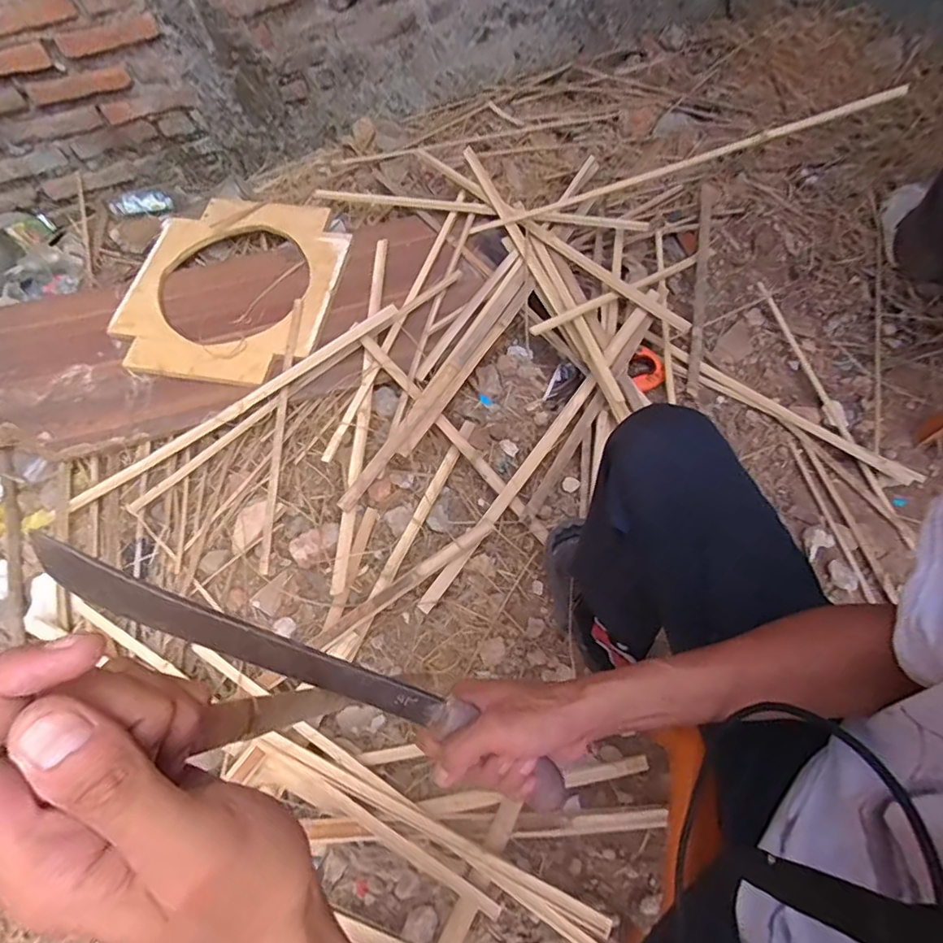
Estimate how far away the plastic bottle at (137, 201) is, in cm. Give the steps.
Edges: (108, 204), (173, 201)
Actual span ~ 16.6 cm
Span in pixels = sqrt((173 - 108)**2 + (204 - 201)**2) = 65 px
Focal length ~ 540 px
Depth = focal length * actual span / span in pixels = 540 * 16.6 / 65 = 137.9 cm
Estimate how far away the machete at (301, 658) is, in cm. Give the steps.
Edges: (33, 541), (566, 785)
Actual span ~ 40.9 cm
Span in pixels = sqrt((566 - 33)**2 + (785 - 541)**2) = 586 px
Depth = focal length * actual span / span in pixels = 540 * 40.9 / 586 = 37.7 cm
